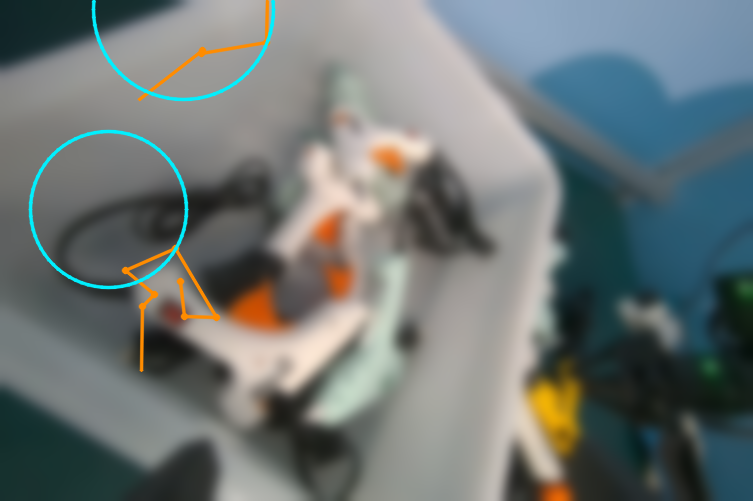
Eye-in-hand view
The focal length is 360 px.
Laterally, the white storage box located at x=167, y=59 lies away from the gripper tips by twelve centimetres left.
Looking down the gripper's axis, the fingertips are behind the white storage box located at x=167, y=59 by fifteen centimetres.
